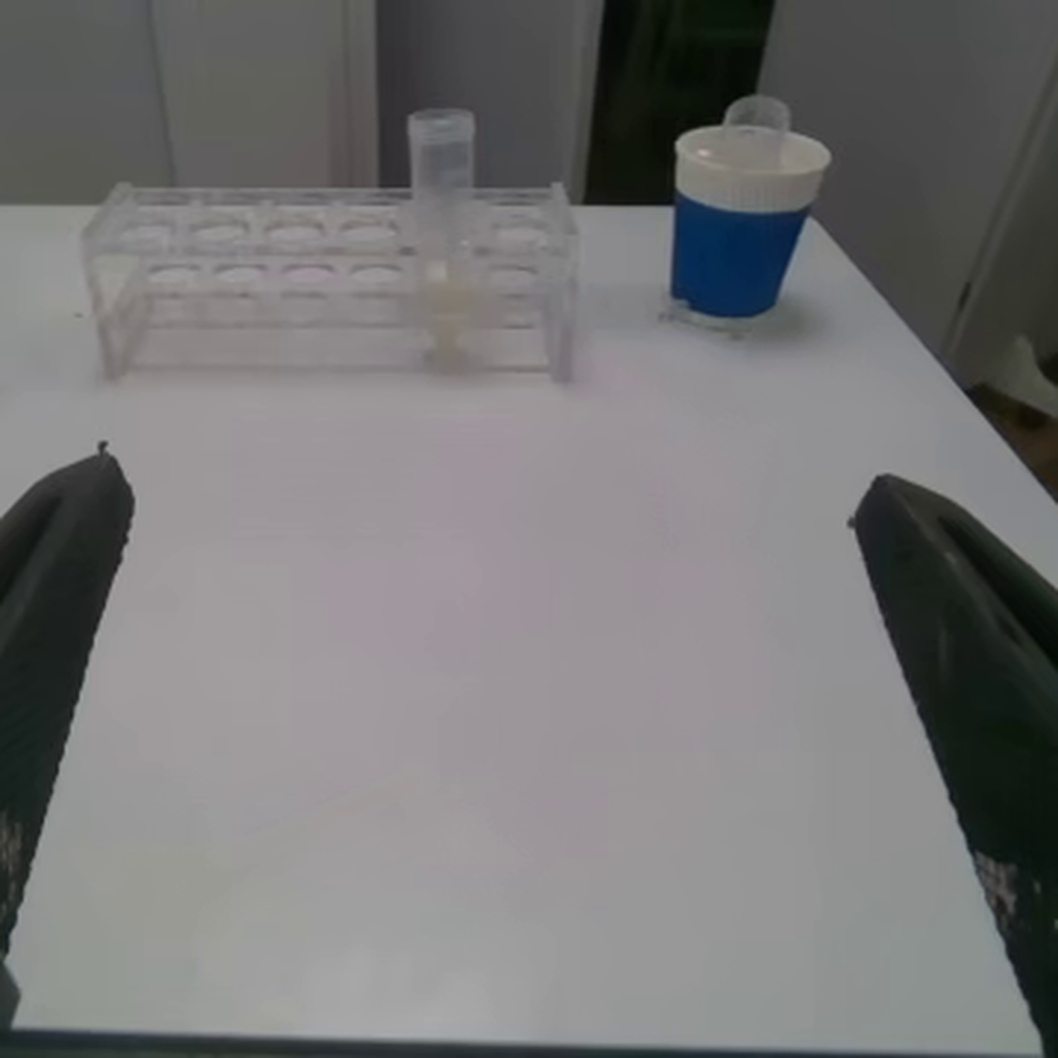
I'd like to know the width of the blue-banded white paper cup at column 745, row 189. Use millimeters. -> 64 mm, roughly.
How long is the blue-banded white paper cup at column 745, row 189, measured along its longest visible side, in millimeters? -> It measures roughly 96 mm.
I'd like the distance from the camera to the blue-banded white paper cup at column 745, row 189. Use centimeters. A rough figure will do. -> The blue-banded white paper cup at column 745, row 189 sits about 48 cm away.
